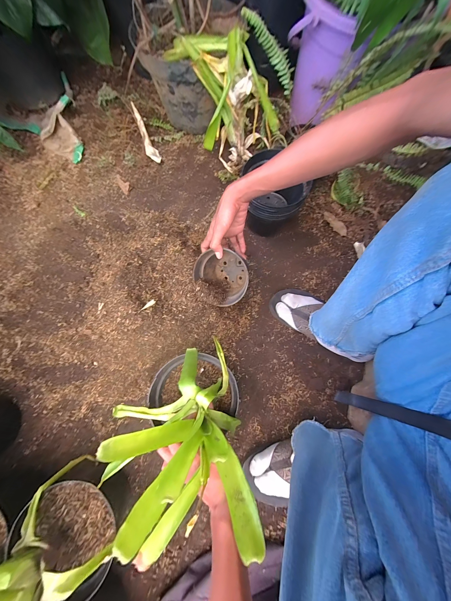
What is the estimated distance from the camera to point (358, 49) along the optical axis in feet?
1.41

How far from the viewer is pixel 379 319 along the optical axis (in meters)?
0.30

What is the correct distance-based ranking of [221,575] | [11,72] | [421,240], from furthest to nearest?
[11,72] > [221,575] > [421,240]

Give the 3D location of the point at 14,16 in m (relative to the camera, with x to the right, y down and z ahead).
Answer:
(-0.521, -0.704, 0.519)

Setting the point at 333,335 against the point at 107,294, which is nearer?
the point at 333,335

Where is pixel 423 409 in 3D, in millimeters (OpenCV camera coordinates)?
(294, 162, 312)

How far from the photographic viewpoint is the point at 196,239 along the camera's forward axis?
648mm

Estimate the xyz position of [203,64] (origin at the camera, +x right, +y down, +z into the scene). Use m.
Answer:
(-0.058, -0.614, 0.545)

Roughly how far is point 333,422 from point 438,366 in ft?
1.11

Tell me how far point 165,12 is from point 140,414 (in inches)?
40.90

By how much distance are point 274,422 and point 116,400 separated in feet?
1.30

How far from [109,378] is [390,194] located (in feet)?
3.33

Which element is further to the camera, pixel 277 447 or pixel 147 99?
pixel 147 99

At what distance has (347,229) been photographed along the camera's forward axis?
66.9 cm

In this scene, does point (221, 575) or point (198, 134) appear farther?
point (198, 134)

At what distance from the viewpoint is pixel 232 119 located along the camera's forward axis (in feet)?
2.01

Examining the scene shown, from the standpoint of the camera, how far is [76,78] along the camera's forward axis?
100.1 cm

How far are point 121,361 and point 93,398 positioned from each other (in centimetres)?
11.4

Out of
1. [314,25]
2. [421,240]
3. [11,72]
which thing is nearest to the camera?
[421,240]

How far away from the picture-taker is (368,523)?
0.21 m

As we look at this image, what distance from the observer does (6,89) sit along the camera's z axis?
2.440 ft

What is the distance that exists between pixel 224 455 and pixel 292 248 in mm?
572

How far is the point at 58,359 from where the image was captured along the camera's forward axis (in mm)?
546
